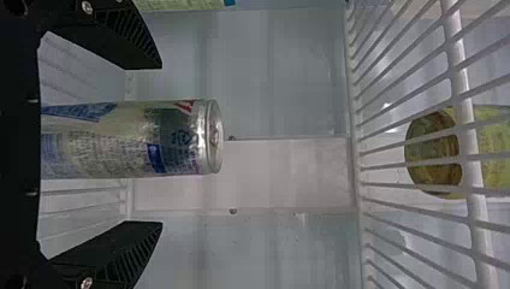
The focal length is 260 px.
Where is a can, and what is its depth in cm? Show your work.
Position in the image: (128, 139)
Edges: (131, 101), (132, 177)
Span in the image = √((132 - 131)² + (177 - 101)²) = 76 px
Physical span ≈ 5.0 cm
Distance from the camera = focal length × physical span / span in the image = 260 × 5.0 / 76 = 17.1 cm
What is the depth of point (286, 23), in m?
0.344
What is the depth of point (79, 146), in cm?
16.0
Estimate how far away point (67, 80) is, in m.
0.242
